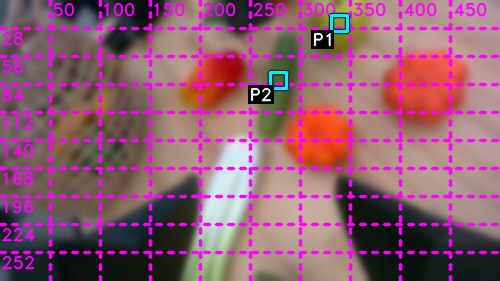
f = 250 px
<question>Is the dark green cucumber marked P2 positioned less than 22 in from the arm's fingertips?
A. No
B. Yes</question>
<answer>B</answer>
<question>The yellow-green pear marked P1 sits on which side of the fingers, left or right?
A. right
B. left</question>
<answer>A</answer>
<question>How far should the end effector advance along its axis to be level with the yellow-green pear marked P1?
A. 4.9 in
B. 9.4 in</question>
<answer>B</answer>
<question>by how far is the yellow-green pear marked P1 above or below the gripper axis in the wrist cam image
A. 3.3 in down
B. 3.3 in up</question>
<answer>B</answer>
